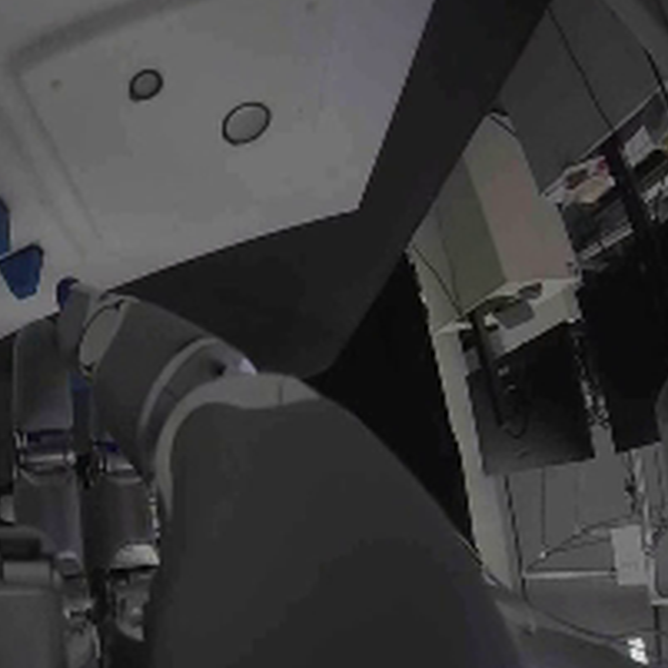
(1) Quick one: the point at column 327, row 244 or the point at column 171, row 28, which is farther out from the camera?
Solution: the point at column 327, row 244
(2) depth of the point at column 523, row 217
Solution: about 1.614 m
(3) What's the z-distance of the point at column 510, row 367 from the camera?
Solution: about 1.731 m
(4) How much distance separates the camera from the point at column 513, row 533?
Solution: about 3.842 m
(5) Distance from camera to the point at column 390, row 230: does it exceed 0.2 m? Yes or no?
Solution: yes
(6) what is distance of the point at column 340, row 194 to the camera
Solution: about 0.295 m
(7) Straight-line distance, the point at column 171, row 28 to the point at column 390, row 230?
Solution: about 0.256 m
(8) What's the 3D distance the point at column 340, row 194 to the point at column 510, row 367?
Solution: about 1.593 m
